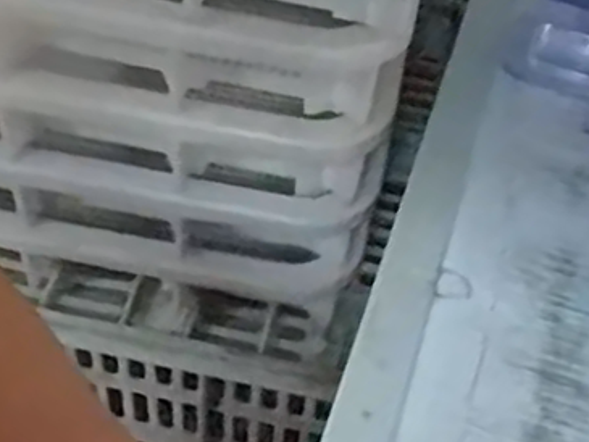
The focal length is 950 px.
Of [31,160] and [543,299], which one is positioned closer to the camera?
[543,299]

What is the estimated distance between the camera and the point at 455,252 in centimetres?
41.7

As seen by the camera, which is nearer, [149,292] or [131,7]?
[131,7]

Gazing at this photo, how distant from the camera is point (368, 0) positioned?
1.447 feet

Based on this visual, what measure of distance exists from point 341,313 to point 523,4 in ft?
0.830

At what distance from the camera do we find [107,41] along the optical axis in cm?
48.9

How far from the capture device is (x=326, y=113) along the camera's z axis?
0.516 meters

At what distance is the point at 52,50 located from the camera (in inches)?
19.90

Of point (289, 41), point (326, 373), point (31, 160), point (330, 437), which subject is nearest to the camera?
point (330, 437)

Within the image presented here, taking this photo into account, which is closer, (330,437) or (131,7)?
(330,437)

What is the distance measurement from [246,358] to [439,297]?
259mm

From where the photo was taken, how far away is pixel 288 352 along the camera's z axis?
643mm

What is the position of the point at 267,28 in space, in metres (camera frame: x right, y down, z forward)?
(-0.013, -0.094, 0.459)

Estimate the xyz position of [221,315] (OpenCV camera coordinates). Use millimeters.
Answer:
(-51, 66, 660)

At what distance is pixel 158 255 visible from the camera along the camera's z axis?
0.606 meters

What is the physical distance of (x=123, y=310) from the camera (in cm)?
66.0

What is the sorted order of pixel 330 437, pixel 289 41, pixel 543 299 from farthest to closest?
pixel 289 41 > pixel 543 299 > pixel 330 437

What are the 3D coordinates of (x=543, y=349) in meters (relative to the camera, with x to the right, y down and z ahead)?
(0.102, 0.053, 0.387)

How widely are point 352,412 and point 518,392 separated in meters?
0.068

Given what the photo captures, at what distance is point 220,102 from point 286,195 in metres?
0.075

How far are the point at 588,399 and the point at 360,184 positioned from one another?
213 mm

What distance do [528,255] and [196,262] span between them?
0.830 feet

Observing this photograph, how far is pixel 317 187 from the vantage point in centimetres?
56.8
